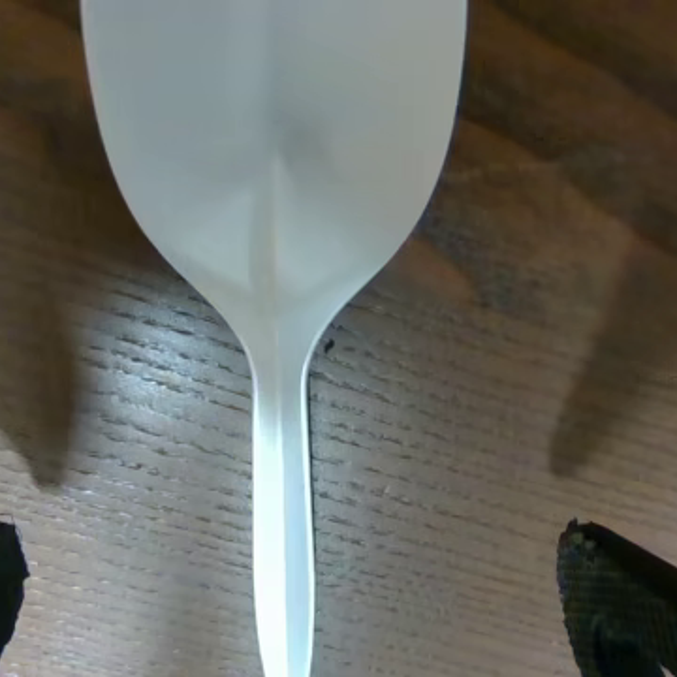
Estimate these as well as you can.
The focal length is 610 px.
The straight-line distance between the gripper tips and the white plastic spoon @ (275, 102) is 2.6in.
